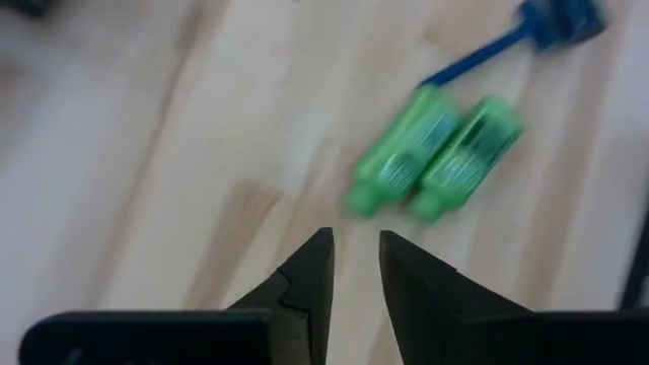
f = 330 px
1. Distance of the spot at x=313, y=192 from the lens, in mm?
roughly 225 millimeters
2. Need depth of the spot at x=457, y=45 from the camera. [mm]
roughly 243 millimeters
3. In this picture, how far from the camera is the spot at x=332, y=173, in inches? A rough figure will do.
roughly 9 inches
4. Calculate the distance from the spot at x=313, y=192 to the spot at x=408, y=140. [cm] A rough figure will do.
roughly 7 centimeters
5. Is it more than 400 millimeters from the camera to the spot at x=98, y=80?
no
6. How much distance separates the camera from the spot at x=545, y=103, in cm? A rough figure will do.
roughly 25 centimeters
